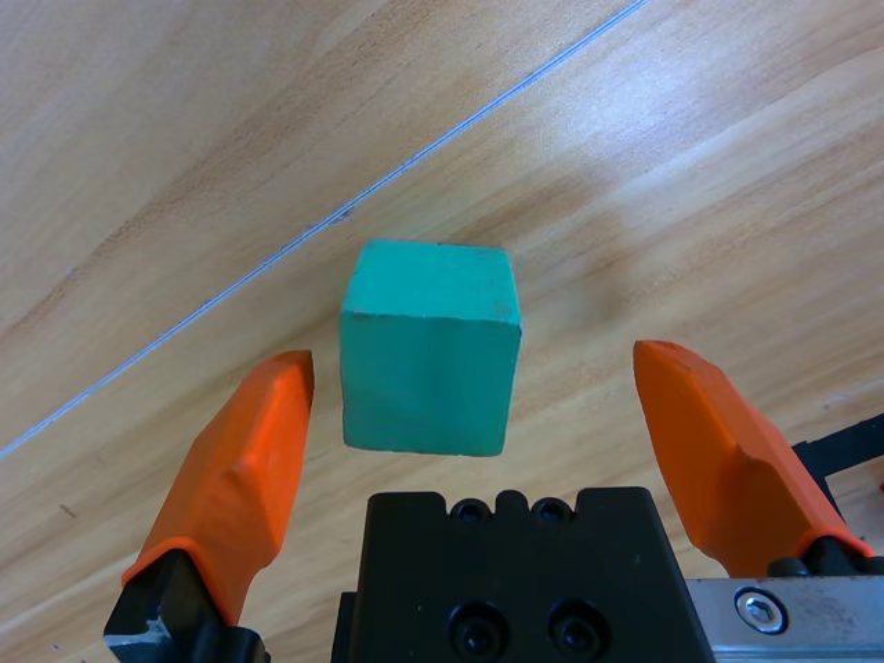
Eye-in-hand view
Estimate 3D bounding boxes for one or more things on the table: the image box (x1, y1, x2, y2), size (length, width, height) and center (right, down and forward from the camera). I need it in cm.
green cube: [340, 240, 521, 456]; [4.1, 3.9, 4.1]; [-0.3, 0.2, 14.3] cm

